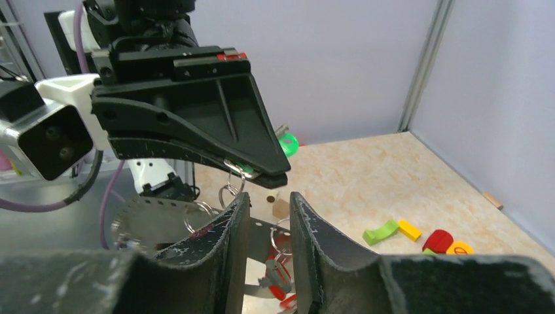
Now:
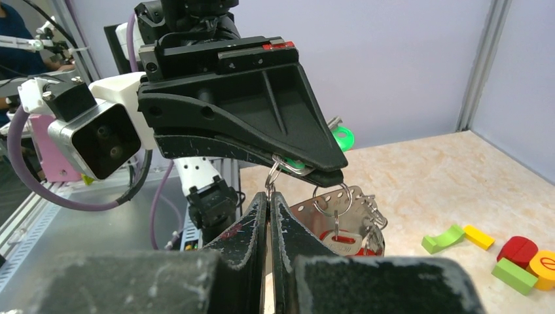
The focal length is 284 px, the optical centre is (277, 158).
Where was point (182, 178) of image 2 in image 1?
[135, 176]
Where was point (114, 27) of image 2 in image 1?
[56, 13]
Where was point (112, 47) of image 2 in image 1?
[54, 33]
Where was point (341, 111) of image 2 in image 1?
[292, 108]
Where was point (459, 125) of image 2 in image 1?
[400, 126]
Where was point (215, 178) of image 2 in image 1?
[170, 175]
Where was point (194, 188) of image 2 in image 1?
[148, 185]
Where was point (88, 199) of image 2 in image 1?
[21, 192]
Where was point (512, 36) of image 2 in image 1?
[447, 51]
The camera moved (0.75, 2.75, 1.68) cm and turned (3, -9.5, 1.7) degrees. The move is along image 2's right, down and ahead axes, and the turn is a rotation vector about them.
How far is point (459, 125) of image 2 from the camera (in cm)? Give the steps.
Same point in image 1: (400, 126)
Lens distortion: small
Without the rotation = (400, 126) rotated by (-3, 9.5, -1.7) degrees = (459, 134)
Shift in y = 134 - 125 = 9 px, too small to triangulate
Estimated depth ≈ 90.5 cm
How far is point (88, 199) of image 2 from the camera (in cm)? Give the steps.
Same point in image 1: (21, 192)
Lens distortion: small
Without the rotation = (21, 192) rotated by (-3, 9.5, -1.7) degrees = (95, 208)
Shift in y = 208 - 199 = 9 px, too small to triangulate
Estimated depth ≈ 74.9 cm
